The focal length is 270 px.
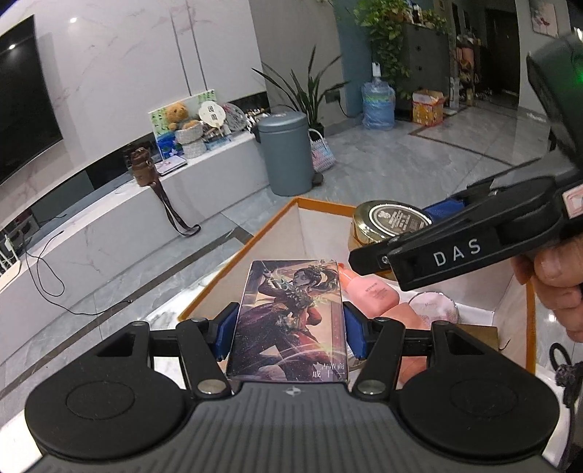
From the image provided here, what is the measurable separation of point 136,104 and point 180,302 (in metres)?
1.19

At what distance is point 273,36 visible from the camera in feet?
4.37

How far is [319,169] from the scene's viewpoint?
4.902 ft

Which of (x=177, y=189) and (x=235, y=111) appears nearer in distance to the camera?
(x=177, y=189)

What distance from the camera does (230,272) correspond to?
26.5 centimetres

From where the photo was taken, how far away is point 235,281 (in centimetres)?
27.5

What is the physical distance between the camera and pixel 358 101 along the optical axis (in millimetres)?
2050

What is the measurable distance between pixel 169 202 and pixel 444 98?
2.43 meters

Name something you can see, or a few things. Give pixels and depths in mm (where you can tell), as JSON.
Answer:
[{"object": "clear round compact", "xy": [434, 305]}, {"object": "jar", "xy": [385, 225], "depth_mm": 171}, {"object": "open orange-rimmed box", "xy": [255, 239], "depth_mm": 291}, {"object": "pink bottle", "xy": [372, 290], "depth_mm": 294}]

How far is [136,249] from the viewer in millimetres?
1125

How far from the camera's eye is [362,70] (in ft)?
6.28

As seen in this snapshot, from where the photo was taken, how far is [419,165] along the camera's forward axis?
1462mm

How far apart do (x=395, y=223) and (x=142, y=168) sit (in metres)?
1.18

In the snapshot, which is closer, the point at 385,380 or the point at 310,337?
the point at 385,380

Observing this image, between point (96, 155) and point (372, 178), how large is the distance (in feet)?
4.76

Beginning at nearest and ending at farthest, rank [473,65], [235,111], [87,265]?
[87,265] → [235,111] → [473,65]

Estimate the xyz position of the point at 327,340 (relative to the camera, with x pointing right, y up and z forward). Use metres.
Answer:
(0.016, -0.045, 0.120)

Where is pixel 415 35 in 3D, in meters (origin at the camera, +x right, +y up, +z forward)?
(1.092, 1.847, 1.696)
